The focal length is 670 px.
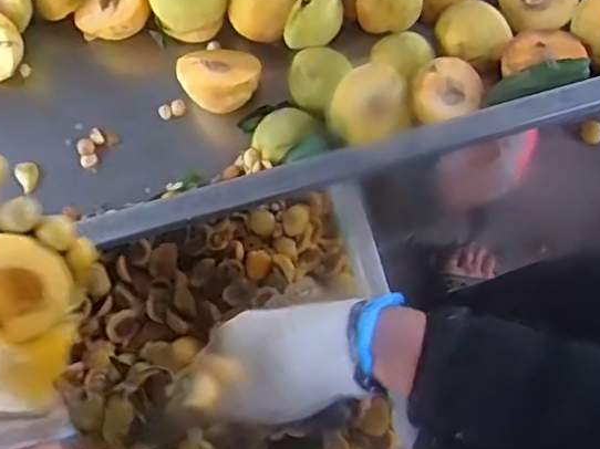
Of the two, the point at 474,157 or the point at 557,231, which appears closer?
the point at 474,157

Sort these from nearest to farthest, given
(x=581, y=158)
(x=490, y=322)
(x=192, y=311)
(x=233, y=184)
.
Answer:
(x=490, y=322), (x=233, y=184), (x=192, y=311), (x=581, y=158)

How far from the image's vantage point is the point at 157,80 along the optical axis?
0.593 m

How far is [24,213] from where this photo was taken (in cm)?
36.3

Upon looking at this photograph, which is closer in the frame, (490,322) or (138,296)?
(490,322)

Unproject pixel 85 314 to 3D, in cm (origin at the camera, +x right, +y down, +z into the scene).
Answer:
(-24.2, 10.2, 76.1)

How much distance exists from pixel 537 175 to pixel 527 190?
3.1 centimetres

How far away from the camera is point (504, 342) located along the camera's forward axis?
1.314ft

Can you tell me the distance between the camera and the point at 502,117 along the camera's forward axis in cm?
50.7

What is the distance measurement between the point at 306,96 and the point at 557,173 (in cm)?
63.8

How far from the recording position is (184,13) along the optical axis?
559mm

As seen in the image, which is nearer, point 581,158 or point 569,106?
point 569,106

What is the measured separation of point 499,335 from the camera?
40.2cm

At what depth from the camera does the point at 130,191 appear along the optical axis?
55.2 cm

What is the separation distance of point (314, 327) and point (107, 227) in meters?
0.188

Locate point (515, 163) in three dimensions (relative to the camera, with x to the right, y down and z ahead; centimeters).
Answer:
(23.7, -6.8, 73.7)

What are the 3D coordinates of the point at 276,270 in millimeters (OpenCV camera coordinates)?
(-27, 53, 770)

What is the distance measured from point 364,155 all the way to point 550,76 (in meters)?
0.156

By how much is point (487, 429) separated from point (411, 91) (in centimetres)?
26.4

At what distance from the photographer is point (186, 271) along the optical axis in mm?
798

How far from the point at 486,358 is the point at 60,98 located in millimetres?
416

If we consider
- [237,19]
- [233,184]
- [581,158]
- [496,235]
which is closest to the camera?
[233,184]

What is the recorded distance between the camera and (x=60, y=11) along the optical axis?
0.585 meters
